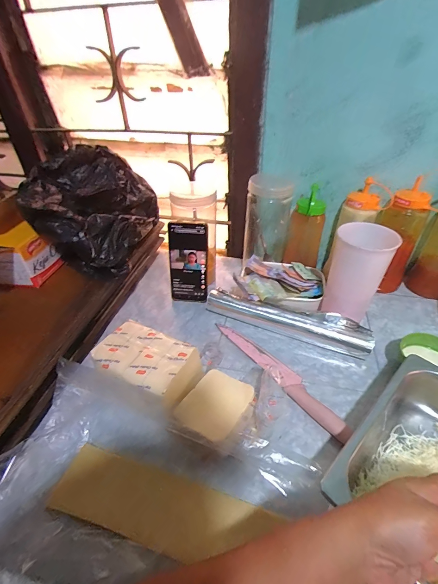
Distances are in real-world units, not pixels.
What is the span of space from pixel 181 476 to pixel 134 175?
0.579 metres

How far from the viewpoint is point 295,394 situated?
0.437m

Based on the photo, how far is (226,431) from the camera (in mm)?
354

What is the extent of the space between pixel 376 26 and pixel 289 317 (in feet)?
1.532

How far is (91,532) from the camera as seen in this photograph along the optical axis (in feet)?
0.991

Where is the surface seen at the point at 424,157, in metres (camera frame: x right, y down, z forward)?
(0.378, -0.248, 0.531)

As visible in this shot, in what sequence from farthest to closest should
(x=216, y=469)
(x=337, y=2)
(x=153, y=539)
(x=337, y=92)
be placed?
(x=337, y=92)
(x=337, y=2)
(x=216, y=469)
(x=153, y=539)

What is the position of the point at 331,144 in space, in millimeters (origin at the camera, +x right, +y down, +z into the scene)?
(214, -281, 549)

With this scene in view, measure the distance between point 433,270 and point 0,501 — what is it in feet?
2.649

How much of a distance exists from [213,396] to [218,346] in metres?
0.136

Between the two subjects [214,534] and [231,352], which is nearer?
[214,534]

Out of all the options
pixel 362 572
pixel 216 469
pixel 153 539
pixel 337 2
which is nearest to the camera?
pixel 362 572

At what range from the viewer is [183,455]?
36.9 cm

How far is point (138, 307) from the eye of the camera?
60.3 centimetres

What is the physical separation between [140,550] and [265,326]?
36.8 centimetres

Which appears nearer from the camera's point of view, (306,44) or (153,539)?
(153,539)

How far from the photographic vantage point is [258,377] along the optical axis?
471 mm

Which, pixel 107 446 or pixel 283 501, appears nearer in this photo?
pixel 283 501

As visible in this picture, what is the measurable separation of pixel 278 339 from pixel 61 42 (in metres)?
0.720

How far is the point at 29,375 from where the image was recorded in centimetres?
38.1

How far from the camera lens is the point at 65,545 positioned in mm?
289

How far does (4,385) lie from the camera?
371 mm

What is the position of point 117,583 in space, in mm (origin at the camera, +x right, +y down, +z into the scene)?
(-94, 272, 269)
